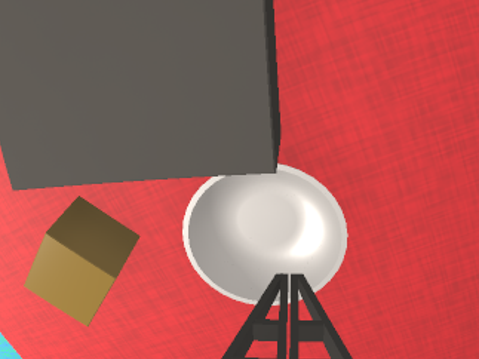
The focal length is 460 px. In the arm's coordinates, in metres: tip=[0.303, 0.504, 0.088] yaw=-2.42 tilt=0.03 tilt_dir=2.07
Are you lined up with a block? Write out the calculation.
Block: at (80, 260)
Where the gripper would land: (293, 174)
Gap right in the picture ~ -0.111 m
Gap up in the picture ~ -0.040 m
Picture right, in the arm's axes = (cos(yaw), sin(yaw)) = (cos(-2.42), sin(-2.42)) = (-0.751, -0.661)
Picture up, in the arm's axes = (-sin(yaw), cos(yaw)) = (0.661, -0.751)
Move = gap right * picture right + gap up * picture up = -0.111 * (-0.751, -0.661) + (-0.040) * (0.661, -0.751) = (0.057, 0.103) m
New position = tip + move = (0.303, 0.504) + (0.057, 0.103) = (0.360, 0.607) m
Distance to move = sqrt(0.057**2 + 0.103**2) = 0.118 m
Lined up (within 0.02 m)? 0.118 >= 0.02, so no
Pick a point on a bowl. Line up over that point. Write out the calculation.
Bowl: at (264, 232)
Where the gripper would land: (293, 174)
Gap right in the picture ~ -0.016 m
Gap up in the picture ~ -0.042 m
Picture right, in the arm's axes = (cos(yaw), sin(yaw)) = (cos(-2.42), sin(-2.42)) = (-0.751, -0.661)
Picture up, in the arm's axes = (-sin(yaw), cos(yaw)) = (0.661, -0.751)
Move = gap right * picture right + gap up * picture up = -0.016 * (-0.751, -0.661) + (-0.042) * (0.661, -0.751) = (-0.016, 0.042) m
New position = tip + move = (0.303, 0.504) + (-0.016, 0.042) = (0.287, 0.546) m
Distance to move = sqrt((-0.016)**2 + 0.042**2) = 0.045 m
Lined up before the move (within 0.02 m)? 0.045 >= 0.02, so no
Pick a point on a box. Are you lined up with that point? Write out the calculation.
Box: at (128, 66)
Where the gripper would land: (293, 174)
Gap right in the picture ~ -0.068 m
Gap up in the picture ~ 0.061 m
Picture right, in the arm's axes = (cos(yaw), sin(yaw)) = (cos(-2.42), sin(-2.42)) = (-0.751, -0.661)
Picture up, in the arm's axes = (-sin(yaw), cos(yaw)) = (0.661, -0.751)
Move = gap right * picture right + gap up * picture up = -0.068 * (-0.751, -0.661) + 0.061 * (0.661, -0.751) = (0.091, -0.001) m
New position = tip + move = (0.303, 0.504) + (0.091, -0.001) = (0.394, 0.503) m
Distance to move = sqrt(0.091**2 + (-0.001)**2) = 0.091 m
Lined up (within 0.02 m)? 0.091 >= 0.02, so no
